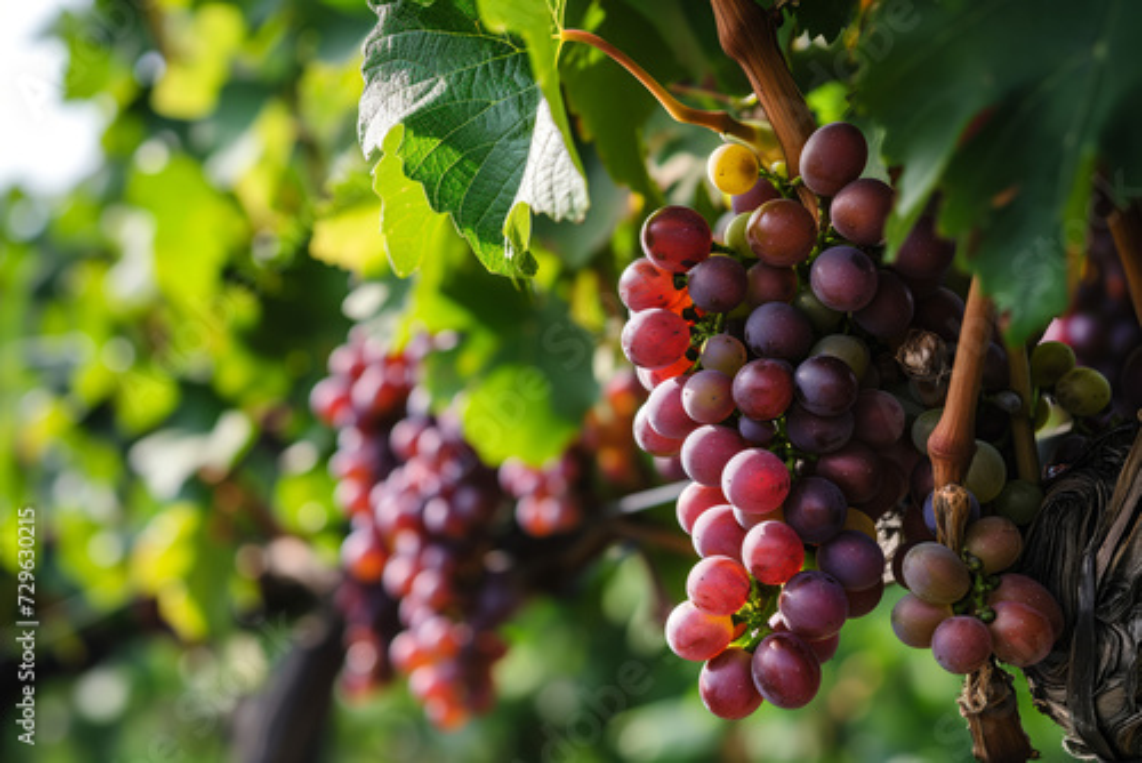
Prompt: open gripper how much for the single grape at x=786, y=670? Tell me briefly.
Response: That'd be about 0.7 inches.

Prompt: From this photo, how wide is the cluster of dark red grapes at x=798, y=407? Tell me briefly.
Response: I'd estimate 3.5 inches.

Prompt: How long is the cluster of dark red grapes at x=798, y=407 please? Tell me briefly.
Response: About 5.5 inches, I think.

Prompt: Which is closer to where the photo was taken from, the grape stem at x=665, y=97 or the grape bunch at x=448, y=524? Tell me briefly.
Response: The nearer one is the grape stem.

